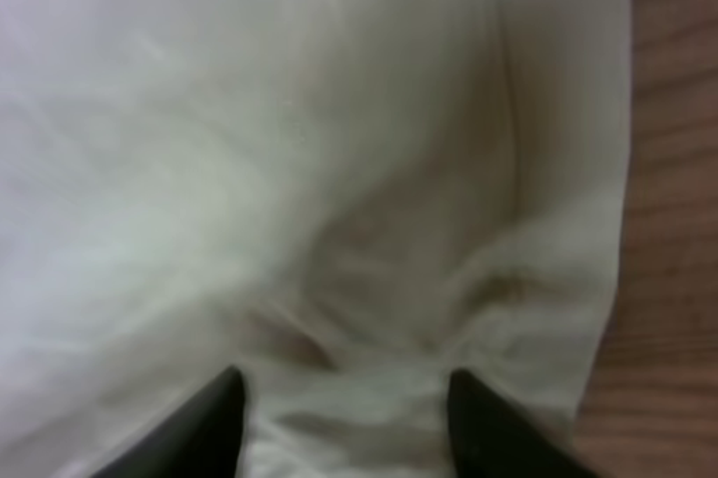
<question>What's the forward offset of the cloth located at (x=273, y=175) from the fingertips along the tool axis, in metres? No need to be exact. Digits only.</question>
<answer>0.05</answer>
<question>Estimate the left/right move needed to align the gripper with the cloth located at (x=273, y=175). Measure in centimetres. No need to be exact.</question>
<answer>2 left</answer>
